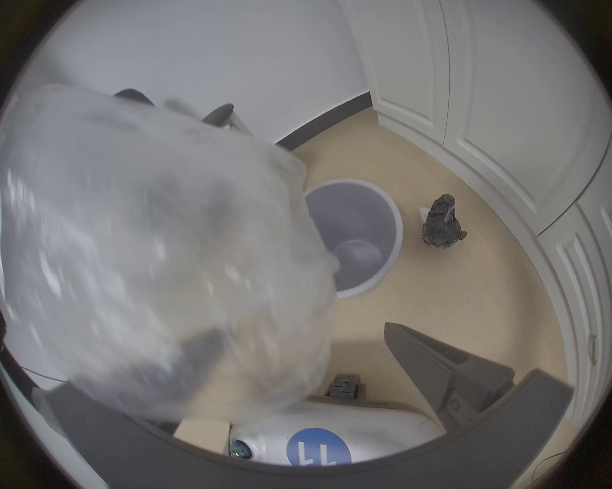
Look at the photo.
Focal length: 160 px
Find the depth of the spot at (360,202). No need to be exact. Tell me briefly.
Around 13 inches.
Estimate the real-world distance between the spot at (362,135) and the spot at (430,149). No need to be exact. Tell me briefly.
Around 13 inches, point to point.
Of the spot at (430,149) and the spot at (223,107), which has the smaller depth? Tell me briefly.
It looks like the spot at (223,107) is nearer.
